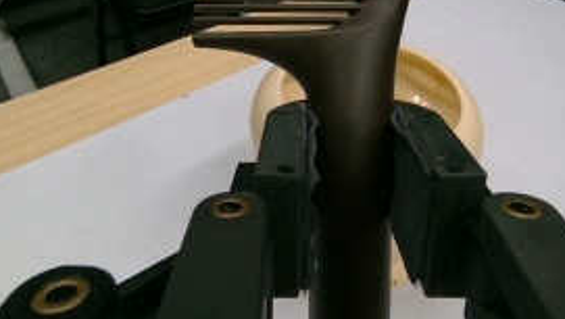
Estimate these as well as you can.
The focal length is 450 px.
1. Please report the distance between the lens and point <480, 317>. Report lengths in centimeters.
It's 7.3 cm away.
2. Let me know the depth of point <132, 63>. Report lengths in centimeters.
I'd say 40.5 cm.
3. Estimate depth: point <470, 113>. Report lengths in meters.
0.185 m from the camera.
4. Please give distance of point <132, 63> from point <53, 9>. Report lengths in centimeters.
Estimated: 150.0 cm.
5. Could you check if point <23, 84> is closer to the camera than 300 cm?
yes
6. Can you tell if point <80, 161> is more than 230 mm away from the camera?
yes
